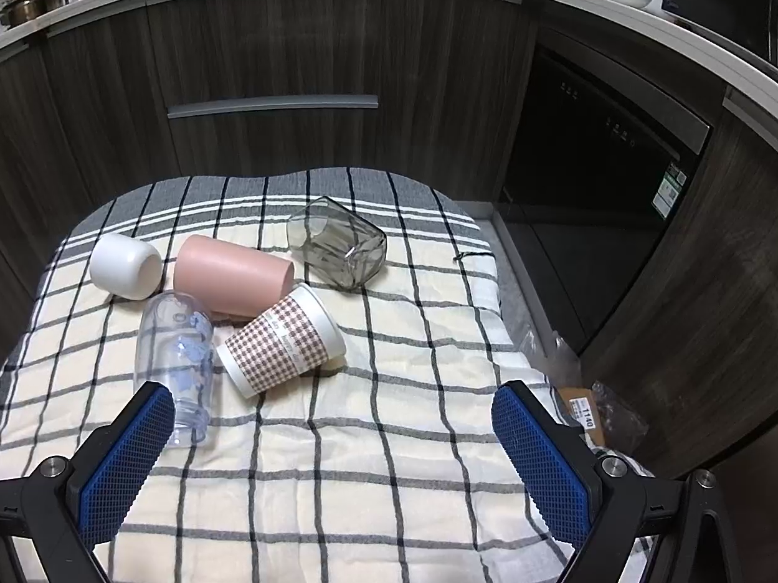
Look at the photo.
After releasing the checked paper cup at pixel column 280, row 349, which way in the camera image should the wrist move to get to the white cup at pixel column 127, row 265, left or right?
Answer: Left.
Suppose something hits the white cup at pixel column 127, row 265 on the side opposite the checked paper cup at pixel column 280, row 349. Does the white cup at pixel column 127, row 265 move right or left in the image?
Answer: Right.
